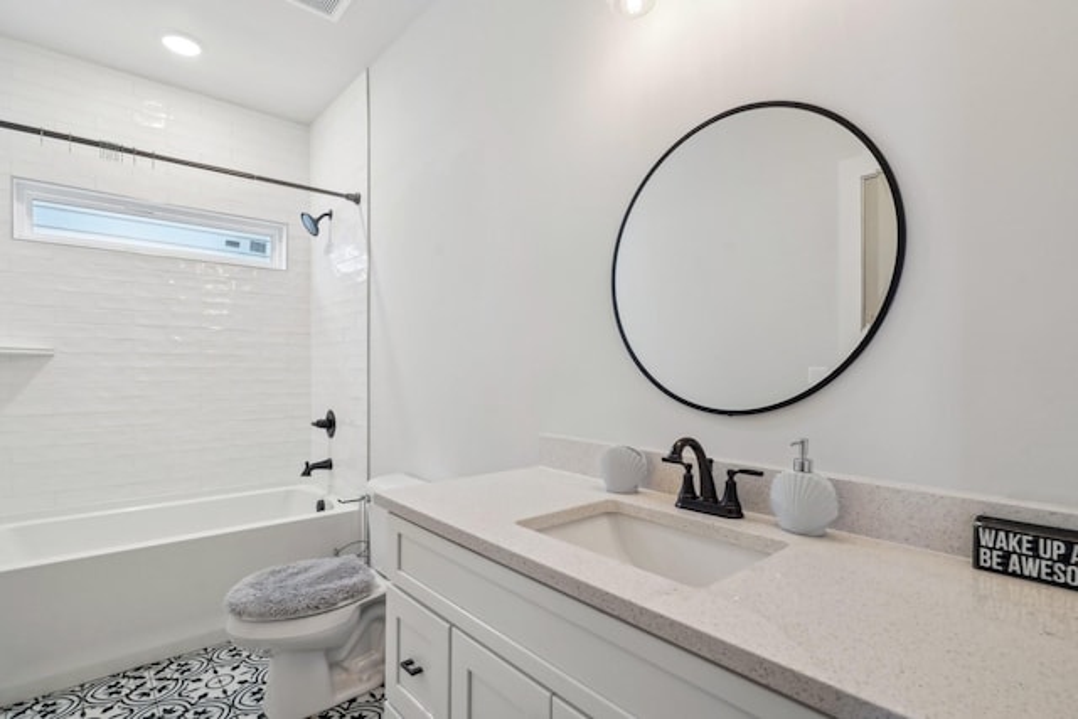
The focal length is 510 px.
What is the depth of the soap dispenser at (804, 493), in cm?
95.4
